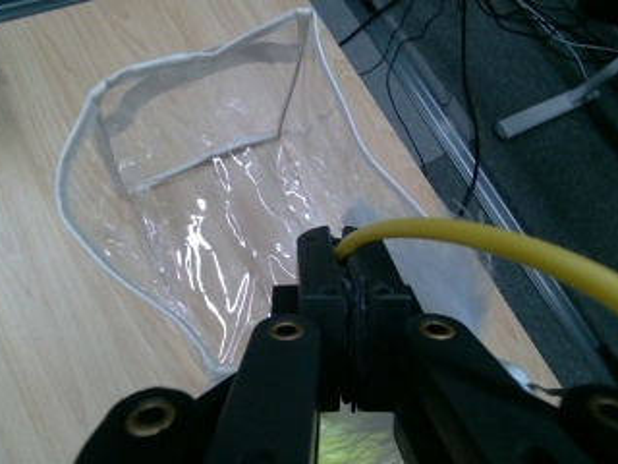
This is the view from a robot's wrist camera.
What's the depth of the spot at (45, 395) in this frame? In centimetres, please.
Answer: 39 centimetres
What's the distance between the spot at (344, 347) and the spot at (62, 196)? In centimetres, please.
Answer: 27 centimetres
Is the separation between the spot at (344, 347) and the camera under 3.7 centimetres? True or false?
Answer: false
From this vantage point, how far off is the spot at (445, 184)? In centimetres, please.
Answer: 139 centimetres
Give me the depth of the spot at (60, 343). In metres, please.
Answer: 0.41 metres
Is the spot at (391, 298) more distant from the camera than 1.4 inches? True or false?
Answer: true
